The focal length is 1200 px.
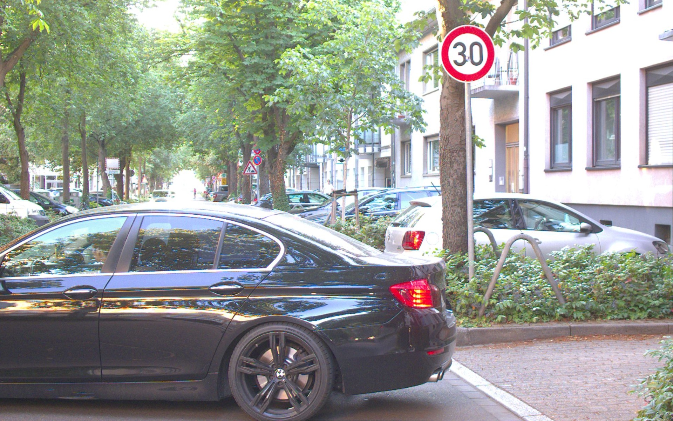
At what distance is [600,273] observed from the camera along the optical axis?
13472 millimetres

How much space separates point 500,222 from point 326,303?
8020 millimetres

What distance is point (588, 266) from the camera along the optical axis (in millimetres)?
13728

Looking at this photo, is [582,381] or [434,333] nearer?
[434,333]

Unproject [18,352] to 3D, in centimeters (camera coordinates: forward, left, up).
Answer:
(792, 208, -95)

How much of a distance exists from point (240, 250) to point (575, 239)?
8299 millimetres

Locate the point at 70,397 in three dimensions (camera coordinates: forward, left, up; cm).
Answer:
(789, 173, -125)

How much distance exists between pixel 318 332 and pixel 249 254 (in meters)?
0.75

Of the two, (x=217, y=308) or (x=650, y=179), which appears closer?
(x=217, y=308)

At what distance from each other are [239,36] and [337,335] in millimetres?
31397

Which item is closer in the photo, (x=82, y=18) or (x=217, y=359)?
(x=217, y=359)

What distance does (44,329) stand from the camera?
25.8ft

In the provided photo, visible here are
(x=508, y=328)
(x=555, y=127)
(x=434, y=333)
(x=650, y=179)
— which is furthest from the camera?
(x=555, y=127)

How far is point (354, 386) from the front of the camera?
7.80 m

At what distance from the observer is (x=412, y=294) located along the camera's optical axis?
7.71 meters

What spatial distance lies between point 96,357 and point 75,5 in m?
22.7

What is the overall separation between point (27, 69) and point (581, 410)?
31.7m

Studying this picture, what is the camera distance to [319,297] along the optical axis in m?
7.67

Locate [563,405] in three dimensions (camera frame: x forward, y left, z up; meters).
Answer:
(8.53, -1.63, -1.41)

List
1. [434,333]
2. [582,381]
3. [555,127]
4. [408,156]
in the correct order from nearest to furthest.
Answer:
[434,333] < [582,381] < [555,127] < [408,156]

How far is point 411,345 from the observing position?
25.0ft

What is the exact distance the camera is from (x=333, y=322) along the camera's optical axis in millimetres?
7534

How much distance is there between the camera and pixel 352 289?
7.66 metres
